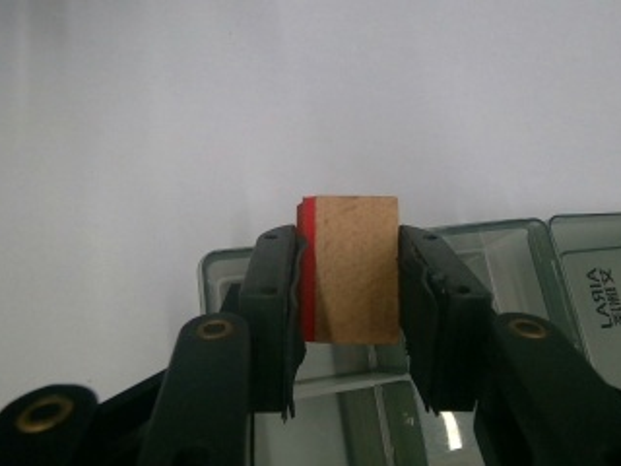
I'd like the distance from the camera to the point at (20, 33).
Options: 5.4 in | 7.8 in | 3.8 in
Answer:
7.8 in
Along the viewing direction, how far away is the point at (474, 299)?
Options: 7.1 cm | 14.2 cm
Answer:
7.1 cm
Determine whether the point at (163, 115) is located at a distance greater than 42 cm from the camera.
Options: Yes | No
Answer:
No
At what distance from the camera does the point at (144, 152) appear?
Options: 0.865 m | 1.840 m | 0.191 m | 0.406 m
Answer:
0.191 m
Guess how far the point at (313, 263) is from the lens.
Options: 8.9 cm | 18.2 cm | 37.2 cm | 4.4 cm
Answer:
8.9 cm
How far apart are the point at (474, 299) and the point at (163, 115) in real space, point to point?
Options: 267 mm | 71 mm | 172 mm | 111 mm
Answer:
172 mm
